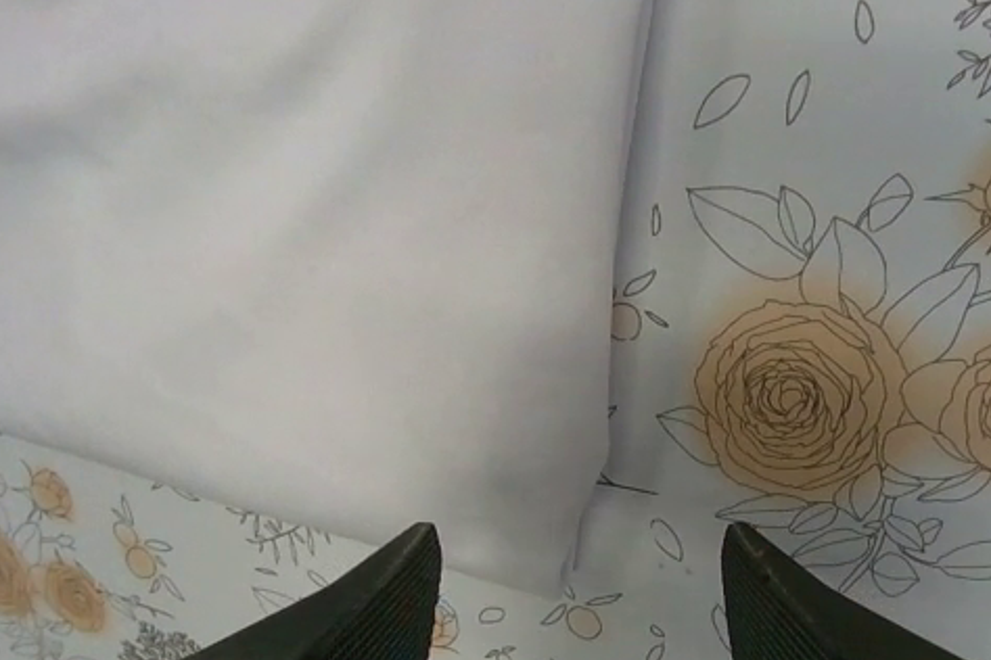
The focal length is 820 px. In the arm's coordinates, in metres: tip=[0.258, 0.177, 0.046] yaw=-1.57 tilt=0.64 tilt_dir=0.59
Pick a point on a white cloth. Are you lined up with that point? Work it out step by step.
White cloth: at (272, 193)
Spot straight below the gripper: (641, 474)
Gap right in the image ≈ -0.076 m
Gap up in the image ≈ 0.058 m
Image right, in the arm's axes = (cos(yaw), sin(yaw)) = (cos(-1.57), sin(-1.57)) = (0.001, -1.000)
Image up, in the arm's axes = (-sin(yaw), cos(yaw)) = (1.000, 0.001)
Move = gap right · image right + gap up · image up = -0.076 · (0.001, -1.000) + 0.058 · (1.000, 0.001) = (0.058, 0.076) m
Target = tip + move = (0.258, 0.177) + (0.058, 0.076) = (0.316, 0.253) m
Length of the move = √(0.058² + 0.076²) = 0.096 m
Lined up (within 0.02 m)? 0.096 ≥ 0.02, so no
